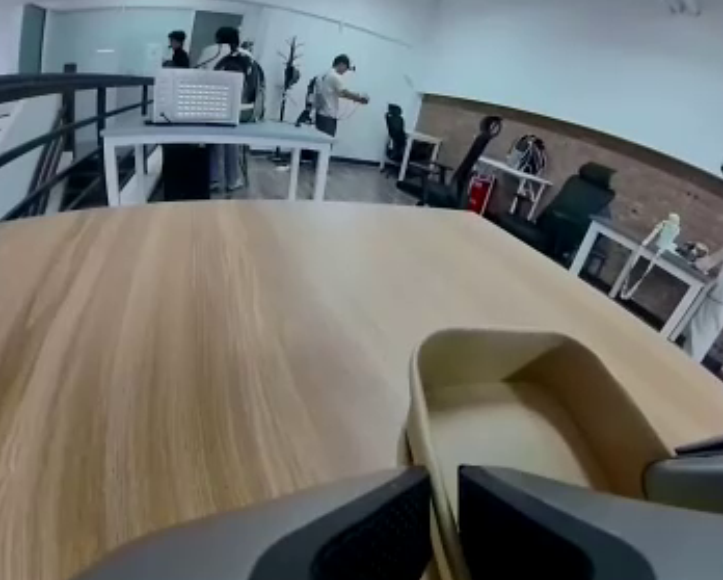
**Where in the image can you see the tan rounded-rectangle plate? Write 'none' for anything that's not in the picture.**
[505, 416]

**camera to the point at [603, 113] longer than camera to the point at [179, 271]? Reply YES or NO.**
YES

